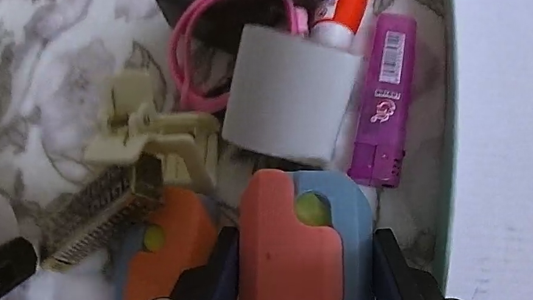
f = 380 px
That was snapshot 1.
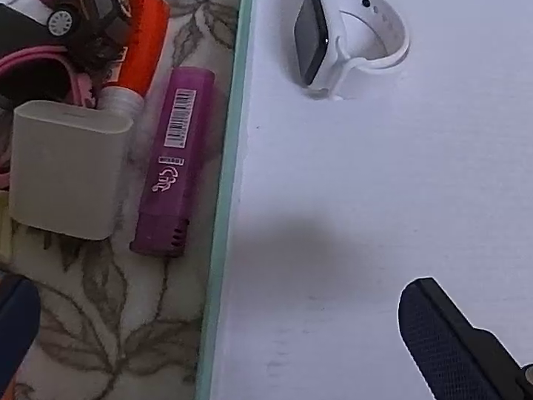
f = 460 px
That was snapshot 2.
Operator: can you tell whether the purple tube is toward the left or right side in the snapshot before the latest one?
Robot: Right.
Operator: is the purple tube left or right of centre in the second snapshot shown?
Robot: Left.
